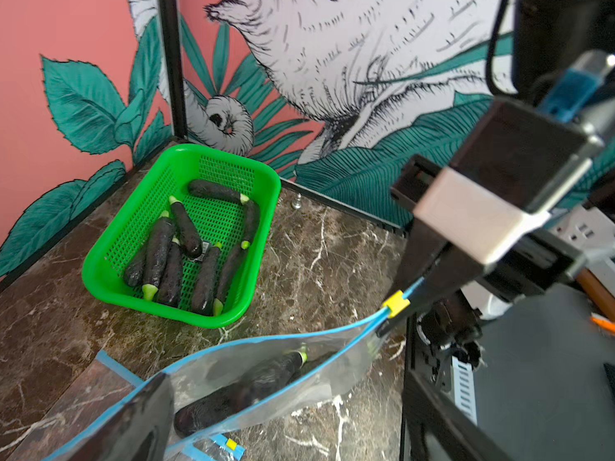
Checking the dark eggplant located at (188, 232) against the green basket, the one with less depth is the dark eggplant.
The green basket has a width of 268mm.
